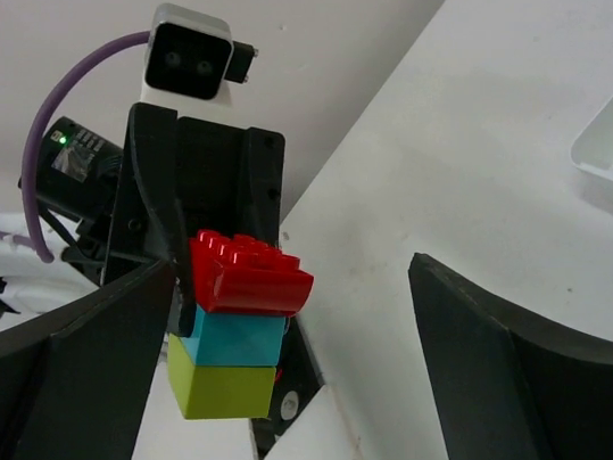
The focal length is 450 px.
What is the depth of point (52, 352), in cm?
7.9
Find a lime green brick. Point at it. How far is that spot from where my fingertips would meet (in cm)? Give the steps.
Where the fingertips would meet: at (291, 265), depth ~ 14.9 cm
Lime green brick: at (209, 392), depth ~ 15.8 cm
Ahead = object depth - fingertip depth = 15.8 - 14.9 = 0.9 cm
Right of the fingertips ~ -2.9 cm
Down from the fingertips ~ 4.6 cm
Distance = sqrt(ahead**2 + right**2 + down**2) = sqrt(0.9**2 + (-2.9)**2 + 4.6**2) = 5.5 cm
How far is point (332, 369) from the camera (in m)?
0.45
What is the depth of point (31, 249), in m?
0.40
